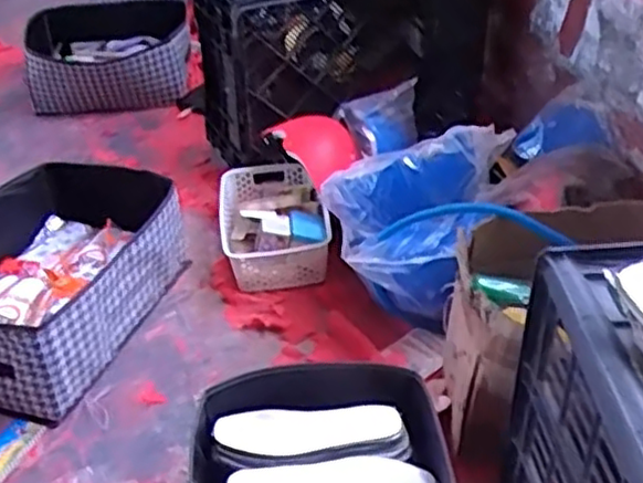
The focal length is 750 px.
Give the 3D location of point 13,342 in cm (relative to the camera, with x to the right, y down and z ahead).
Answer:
(-43.0, 14.1, 102.3)

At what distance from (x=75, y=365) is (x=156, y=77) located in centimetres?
95.3

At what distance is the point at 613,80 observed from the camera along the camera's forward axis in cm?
129.9

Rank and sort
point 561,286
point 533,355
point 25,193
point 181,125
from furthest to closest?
point 181,125, point 25,193, point 533,355, point 561,286

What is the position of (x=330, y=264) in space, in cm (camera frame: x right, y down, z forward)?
(1.6, 4.0, 129.1)

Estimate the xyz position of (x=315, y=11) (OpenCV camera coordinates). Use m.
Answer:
(-0.012, -0.441, 1.429)

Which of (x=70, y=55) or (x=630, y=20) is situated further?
(x=70, y=55)

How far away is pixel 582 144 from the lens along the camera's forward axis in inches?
51.19

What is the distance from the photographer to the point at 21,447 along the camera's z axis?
1074mm

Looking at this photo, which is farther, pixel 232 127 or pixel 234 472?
pixel 232 127

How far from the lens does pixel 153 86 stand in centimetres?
186.4

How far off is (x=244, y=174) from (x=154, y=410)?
550mm

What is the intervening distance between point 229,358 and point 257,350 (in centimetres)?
5.0

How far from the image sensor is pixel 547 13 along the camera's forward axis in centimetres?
149.4

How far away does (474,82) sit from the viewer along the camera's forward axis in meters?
1.773

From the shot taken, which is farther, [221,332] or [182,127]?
[182,127]

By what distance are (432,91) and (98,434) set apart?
3.651 ft

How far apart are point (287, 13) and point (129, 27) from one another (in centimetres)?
90.3

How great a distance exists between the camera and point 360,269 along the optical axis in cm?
112.0

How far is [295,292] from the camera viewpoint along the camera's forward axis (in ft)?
4.336

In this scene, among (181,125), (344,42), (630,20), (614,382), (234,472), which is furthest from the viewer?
(181,125)

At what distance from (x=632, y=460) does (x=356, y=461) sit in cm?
42.3

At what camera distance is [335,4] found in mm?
1463
